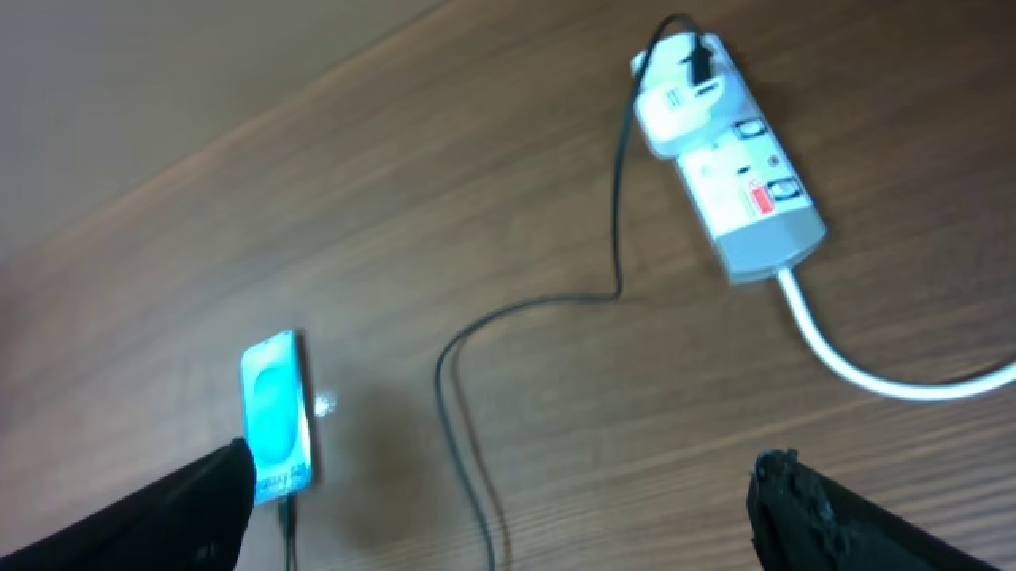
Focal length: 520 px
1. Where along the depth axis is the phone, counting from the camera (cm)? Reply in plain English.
I'd say 46.1 cm.
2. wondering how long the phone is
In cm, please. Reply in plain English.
14.4 cm or so.
